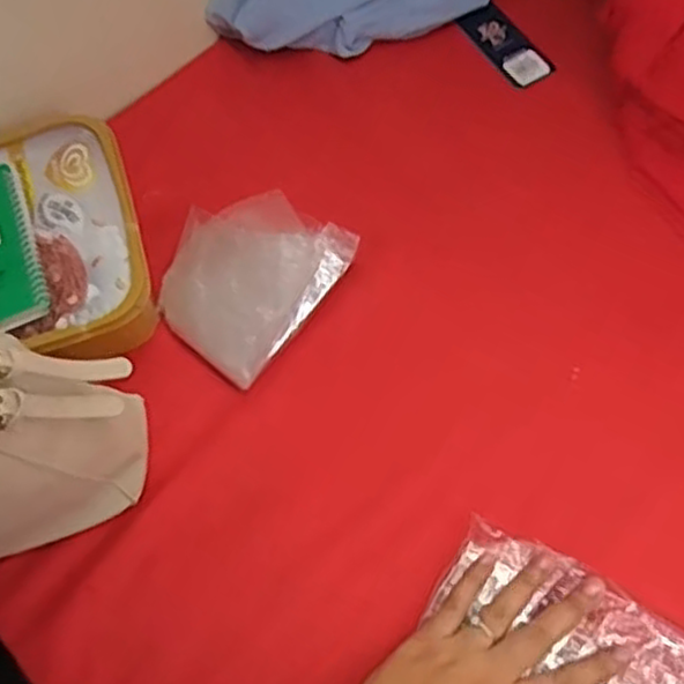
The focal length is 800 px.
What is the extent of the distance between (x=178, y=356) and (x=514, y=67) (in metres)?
0.411

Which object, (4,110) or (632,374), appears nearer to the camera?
(632,374)

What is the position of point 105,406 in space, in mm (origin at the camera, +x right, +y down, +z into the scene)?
(-146, 39, 505)

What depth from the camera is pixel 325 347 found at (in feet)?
2.128

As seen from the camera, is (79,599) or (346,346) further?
(346,346)

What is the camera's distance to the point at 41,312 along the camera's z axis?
1.956 ft

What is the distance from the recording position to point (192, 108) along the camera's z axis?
29.84 inches

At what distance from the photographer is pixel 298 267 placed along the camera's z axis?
0.597 metres

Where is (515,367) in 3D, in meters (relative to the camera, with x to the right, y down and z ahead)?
(0.137, 0.020, 0.629)

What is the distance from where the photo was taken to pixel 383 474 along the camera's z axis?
1.972 ft

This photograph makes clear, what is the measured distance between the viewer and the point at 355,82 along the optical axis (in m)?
0.762

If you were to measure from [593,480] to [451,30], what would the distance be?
0.449 meters

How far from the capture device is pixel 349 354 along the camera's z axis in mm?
645

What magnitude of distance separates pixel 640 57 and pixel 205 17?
16.13 inches

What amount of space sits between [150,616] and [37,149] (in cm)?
37.5

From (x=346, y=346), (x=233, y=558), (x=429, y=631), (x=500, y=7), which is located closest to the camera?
(x=429, y=631)

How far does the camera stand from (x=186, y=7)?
756 millimetres

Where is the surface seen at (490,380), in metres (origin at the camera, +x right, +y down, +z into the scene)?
(0.116, 0.030, 0.627)

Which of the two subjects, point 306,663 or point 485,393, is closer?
point 306,663

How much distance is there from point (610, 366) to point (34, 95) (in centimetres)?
54.0

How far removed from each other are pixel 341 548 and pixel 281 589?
0.050 m

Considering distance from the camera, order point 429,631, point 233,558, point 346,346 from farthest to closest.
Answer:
1. point 346,346
2. point 233,558
3. point 429,631

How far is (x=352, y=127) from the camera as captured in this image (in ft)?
2.452
